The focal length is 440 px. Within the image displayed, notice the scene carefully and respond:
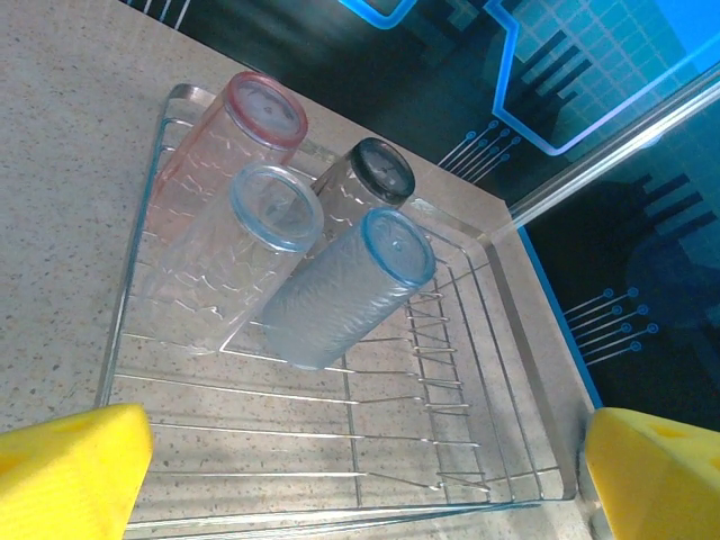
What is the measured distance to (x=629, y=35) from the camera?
0.67 m

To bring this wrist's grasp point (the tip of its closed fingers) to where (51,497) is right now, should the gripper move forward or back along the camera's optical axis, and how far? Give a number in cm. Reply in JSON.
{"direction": "back", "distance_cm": 2.7}

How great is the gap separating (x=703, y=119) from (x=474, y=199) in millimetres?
421

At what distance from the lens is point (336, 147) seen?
0.64 meters

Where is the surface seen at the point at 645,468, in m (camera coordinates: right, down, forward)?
(0.049, 0.034, 0.074)

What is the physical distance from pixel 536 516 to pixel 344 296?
0.41 m

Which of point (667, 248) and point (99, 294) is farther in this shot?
point (667, 248)

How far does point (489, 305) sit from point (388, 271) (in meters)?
0.46

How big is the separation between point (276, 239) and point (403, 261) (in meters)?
0.10

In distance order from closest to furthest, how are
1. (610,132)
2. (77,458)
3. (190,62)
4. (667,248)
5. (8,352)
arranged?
1. (77,458)
2. (8,352)
3. (190,62)
4. (667,248)
5. (610,132)

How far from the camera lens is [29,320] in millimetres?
289

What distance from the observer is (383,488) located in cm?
39.9

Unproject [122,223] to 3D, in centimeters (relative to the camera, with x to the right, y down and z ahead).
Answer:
(-20.0, -3.9, 36.7)

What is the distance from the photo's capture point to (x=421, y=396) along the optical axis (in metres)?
0.49

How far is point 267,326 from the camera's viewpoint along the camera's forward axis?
37.1 centimetres

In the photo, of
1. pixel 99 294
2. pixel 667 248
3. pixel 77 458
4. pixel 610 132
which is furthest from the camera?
pixel 610 132

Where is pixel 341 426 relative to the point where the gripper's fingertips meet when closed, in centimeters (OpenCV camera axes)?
(-1.8, 11.2, 31.2)

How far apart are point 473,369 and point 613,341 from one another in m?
0.40

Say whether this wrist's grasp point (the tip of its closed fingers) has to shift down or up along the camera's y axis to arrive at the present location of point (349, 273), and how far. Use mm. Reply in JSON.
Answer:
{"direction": "up", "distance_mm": 31}

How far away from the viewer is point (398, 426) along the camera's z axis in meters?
0.45

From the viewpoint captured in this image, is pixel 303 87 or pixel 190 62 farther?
pixel 303 87

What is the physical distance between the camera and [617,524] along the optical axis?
83mm

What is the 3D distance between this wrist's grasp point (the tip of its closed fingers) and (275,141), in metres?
0.23

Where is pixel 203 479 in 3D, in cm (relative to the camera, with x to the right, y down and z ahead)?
(-11.1, 14.9, 30.7)

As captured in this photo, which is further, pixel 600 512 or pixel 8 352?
pixel 600 512

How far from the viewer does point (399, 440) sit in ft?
1.45

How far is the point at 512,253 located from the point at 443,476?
529mm
